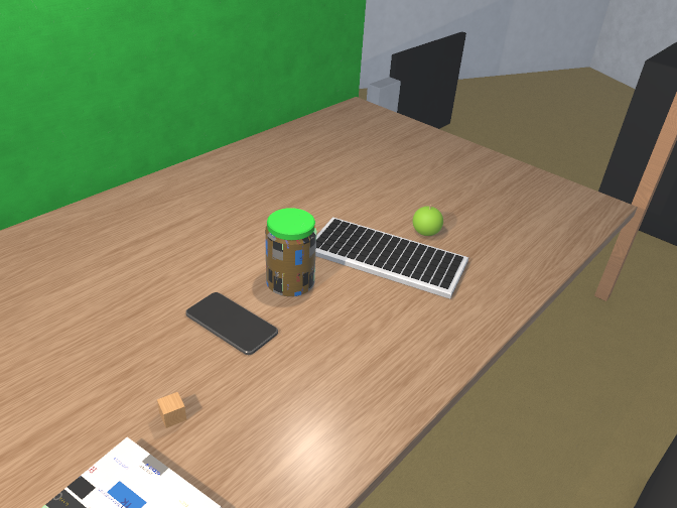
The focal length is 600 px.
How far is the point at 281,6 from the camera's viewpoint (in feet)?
4.89

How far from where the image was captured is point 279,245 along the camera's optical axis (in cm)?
101.4

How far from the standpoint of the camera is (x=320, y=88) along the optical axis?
1.73m

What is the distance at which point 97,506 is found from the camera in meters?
0.72

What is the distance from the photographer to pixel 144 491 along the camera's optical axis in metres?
0.74

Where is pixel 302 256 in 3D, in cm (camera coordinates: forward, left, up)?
(103.1, 6.1, -0.4)

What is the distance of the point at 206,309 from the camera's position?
3.386ft

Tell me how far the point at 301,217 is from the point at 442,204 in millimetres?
457

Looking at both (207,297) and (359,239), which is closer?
(207,297)

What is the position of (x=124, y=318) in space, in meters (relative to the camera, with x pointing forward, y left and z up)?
(1.017, 0.361, -0.108)

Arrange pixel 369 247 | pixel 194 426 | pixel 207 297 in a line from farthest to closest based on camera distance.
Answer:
pixel 369 247, pixel 207 297, pixel 194 426

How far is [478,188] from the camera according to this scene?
4.744ft

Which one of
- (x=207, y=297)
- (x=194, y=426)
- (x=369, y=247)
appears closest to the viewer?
(x=194, y=426)

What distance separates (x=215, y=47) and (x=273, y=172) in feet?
1.03

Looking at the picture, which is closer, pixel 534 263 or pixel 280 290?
pixel 280 290

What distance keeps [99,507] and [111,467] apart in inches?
2.16

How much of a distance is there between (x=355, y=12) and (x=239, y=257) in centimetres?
90.7

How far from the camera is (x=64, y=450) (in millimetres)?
807

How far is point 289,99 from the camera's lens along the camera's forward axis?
5.432ft

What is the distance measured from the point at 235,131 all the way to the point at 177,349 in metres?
0.75

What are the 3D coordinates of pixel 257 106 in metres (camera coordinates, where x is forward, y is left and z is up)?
(1.576, 0.212, 0.387)

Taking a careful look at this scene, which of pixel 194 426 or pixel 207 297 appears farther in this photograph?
pixel 207 297

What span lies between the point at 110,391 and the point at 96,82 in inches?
25.73
